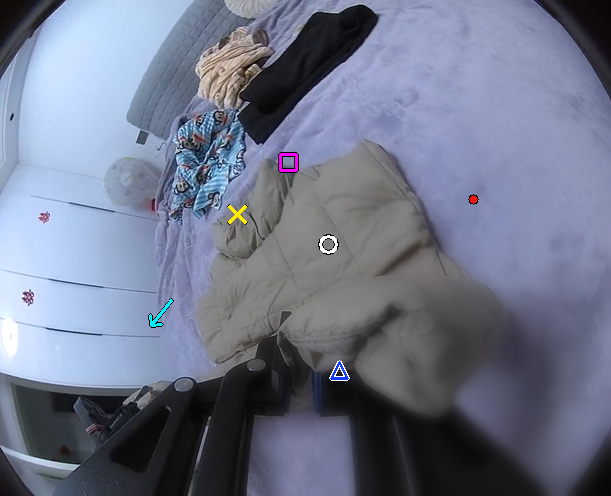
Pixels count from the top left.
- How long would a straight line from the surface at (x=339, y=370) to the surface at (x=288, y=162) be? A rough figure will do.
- Approximately 461 millimetres
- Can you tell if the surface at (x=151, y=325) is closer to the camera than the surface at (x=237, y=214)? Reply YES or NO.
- NO
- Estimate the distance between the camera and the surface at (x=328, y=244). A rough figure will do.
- Approximately 309 millimetres
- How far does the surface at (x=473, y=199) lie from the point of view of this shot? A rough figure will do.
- Approximately 207 millimetres
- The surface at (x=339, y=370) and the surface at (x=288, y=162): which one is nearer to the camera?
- The surface at (x=339, y=370)
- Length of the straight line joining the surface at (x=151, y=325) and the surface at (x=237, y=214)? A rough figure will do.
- Approximately 1624 millimetres
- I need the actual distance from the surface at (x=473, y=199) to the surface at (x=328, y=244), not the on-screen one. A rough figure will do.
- Approximately 194 millimetres
